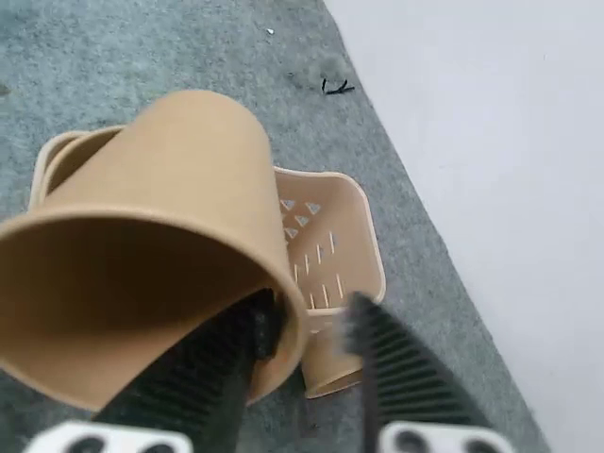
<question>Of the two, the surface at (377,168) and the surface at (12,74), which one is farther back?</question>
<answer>surface at (377,168)</answer>
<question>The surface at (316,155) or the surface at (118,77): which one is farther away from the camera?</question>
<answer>surface at (316,155)</answer>
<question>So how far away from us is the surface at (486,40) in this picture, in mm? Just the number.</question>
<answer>375</answer>
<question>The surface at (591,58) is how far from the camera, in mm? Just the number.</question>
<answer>316</answer>
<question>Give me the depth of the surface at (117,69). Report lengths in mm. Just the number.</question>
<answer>374</answer>
